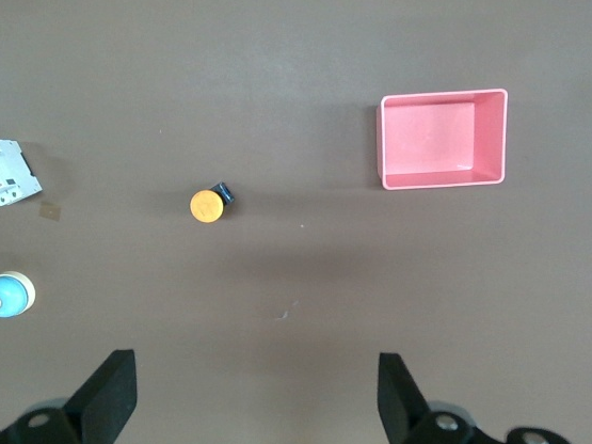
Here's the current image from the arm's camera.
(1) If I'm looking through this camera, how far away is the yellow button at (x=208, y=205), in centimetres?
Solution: The yellow button at (x=208, y=205) sits about 49 centimetres away.
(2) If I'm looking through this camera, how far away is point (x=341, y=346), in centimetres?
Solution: Point (x=341, y=346) sits about 62 centimetres away.
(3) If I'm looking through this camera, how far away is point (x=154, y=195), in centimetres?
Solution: Point (x=154, y=195) sits about 57 centimetres away.
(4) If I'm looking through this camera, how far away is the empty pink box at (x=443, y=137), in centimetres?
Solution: The empty pink box at (x=443, y=137) sits about 55 centimetres away.
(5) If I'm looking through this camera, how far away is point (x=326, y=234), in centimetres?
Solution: Point (x=326, y=234) sits about 58 centimetres away.
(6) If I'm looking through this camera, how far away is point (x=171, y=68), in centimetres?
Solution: Point (x=171, y=68) sits about 53 centimetres away.
